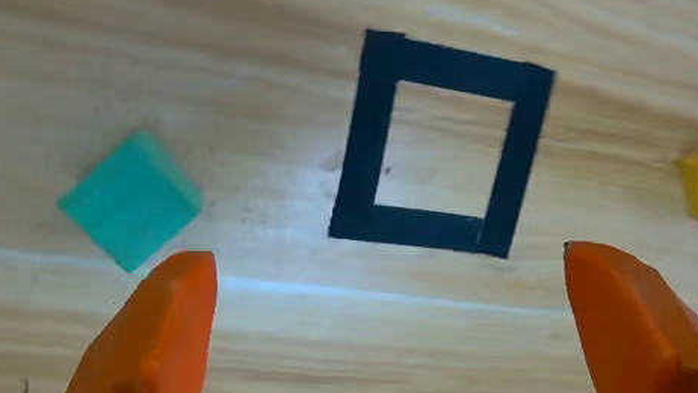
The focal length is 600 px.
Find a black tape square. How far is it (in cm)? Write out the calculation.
Location: (392, 58)
Opposite edges: (424, 246), (460, 50)
Apparent size = sqrt((460 - 424)^2 + (246 - 50)^2) = 199 px
Real size: about 10.1 cm
Distance = focal length * real size / apparent size = 600 * 10.1 / 199 = 30.5 cm
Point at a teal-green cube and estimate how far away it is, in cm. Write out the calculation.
Location: (136, 200)
Opposite edges: (100, 163), (167, 239)
Apparent size = sqrt((167 - 100)^2 + (239 - 163)^2) = 101 px
Real size: about 4.0 cm
Distance = focal length * real size / apparent size = 600 * 4.0 / 101 = 23.8 cm
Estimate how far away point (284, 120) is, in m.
0.284
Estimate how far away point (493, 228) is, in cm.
32.2
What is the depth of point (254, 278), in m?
0.301
